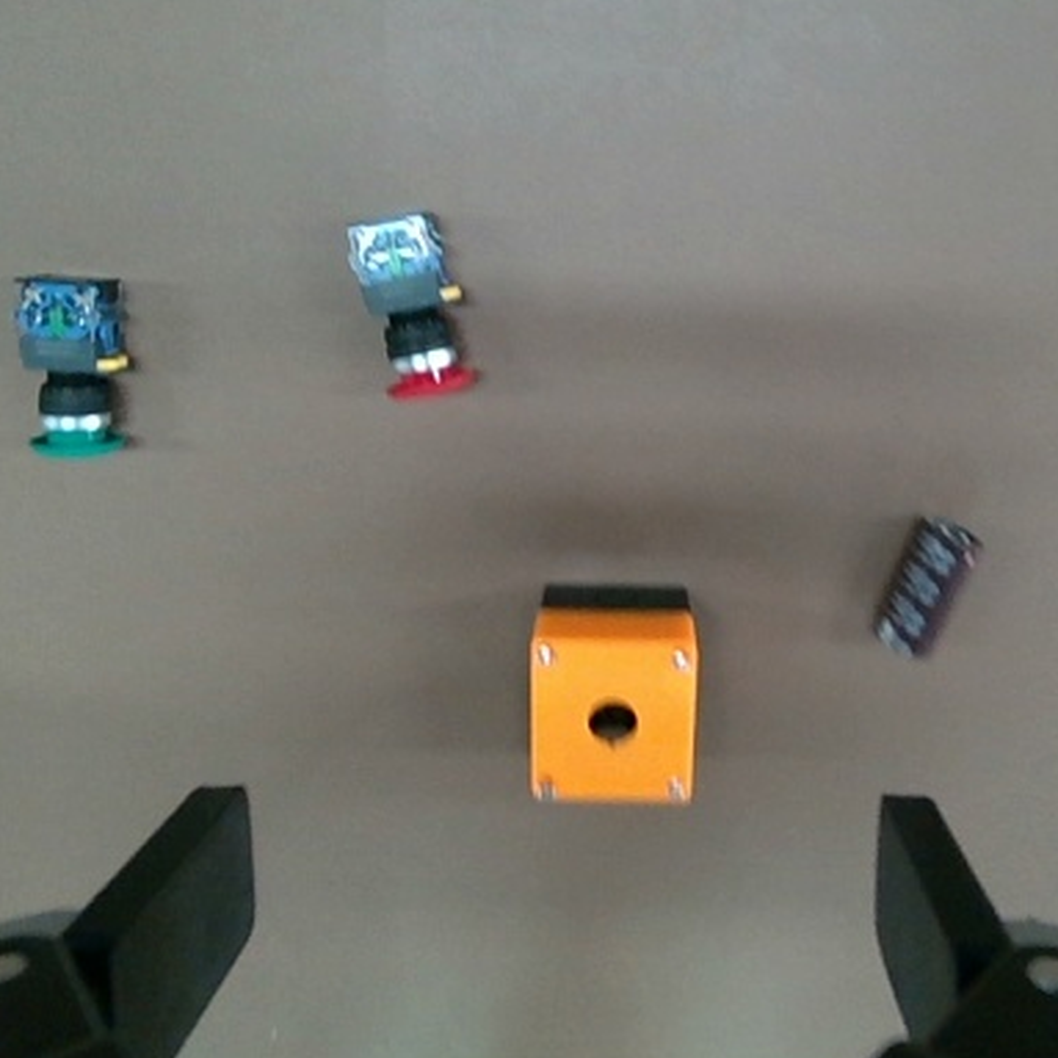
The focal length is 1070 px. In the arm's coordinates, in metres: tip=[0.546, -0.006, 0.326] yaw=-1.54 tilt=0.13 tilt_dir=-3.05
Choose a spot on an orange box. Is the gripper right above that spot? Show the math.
Orange box: at (617, 647)
Where the gripper would land: (607, 385)
Offset right in the image ≈ 0.004 m
Offset up in the image ≈ -0.105 m
Image right, in the arm's axes = (cos(yaw), sin(yaw)) = (cos(-1.54), sin(-1.54)) = (0.031, -1.000)
Image up, in the arm's axes = (-sin(yaw), cos(yaw)) = (1.000, 0.031)
Move = offset right × image right + offset up × image up = 0.004 × (0.031, -1.000) + (-0.105) × (1.000, 0.031) = (-0.105, -0.007) m
Goal = tip + move = (0.546, -0.006) + (-0.105, -0.007) = (0.441, -0.013) m
Length of the move = √((-0.105)² + (-0.007)²) = 0.105 m
Lined up (within 0.02 m)? 0.105 ≥ 0.02, so no
